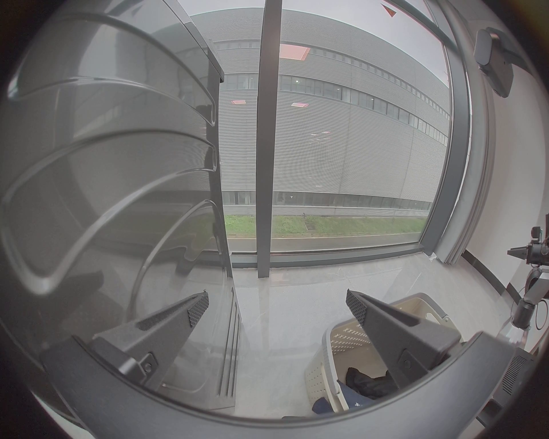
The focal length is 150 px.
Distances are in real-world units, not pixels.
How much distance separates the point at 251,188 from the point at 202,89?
551 mm

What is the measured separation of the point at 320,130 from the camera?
0.643 metres

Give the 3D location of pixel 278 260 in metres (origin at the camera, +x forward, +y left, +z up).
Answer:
(0.879, -0.027, -0.247)

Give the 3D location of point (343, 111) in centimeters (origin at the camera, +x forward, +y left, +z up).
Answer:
(60.2, -34.9, 53.9)

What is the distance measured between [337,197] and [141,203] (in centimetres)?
86.2

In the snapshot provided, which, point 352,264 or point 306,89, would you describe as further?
point 352,264

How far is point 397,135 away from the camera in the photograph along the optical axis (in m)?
0.655

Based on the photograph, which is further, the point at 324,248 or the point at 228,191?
the point at 324,248

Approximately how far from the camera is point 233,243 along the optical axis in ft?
2.866

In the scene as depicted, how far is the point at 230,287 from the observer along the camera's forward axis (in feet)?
1.294

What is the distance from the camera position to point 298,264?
888 mm

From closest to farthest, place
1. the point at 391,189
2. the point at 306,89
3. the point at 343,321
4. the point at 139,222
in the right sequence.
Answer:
the point at 139,222
the point at 343,321
the point at 306,89
the point at 391,189

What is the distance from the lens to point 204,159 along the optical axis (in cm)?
21.2

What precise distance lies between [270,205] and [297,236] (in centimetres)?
35.9

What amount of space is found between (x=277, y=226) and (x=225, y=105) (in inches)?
26.61

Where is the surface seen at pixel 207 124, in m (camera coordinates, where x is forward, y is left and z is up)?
(0.207, 0.109, 0.156)

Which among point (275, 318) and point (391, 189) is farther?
point (391, 189)

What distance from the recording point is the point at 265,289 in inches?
28.87

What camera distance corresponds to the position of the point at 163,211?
12.0 centimetres

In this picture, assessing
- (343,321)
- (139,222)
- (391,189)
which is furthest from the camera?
(391,189)

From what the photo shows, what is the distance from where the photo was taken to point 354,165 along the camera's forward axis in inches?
28.77

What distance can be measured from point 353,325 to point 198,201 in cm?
42.3

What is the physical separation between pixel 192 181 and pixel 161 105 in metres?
0.100
